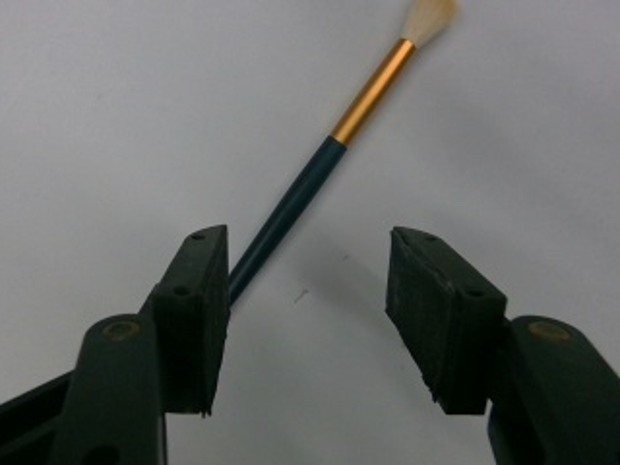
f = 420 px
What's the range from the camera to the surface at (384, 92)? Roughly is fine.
13 centimeters
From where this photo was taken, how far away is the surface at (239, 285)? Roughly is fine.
14 centimeters
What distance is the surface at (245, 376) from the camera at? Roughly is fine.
14 centimeters
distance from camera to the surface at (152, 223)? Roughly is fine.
14 centimeters
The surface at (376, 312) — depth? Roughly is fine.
14 centimeters
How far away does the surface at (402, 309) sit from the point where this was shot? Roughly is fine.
9 centimeters
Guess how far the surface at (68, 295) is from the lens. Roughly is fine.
14 centimeters
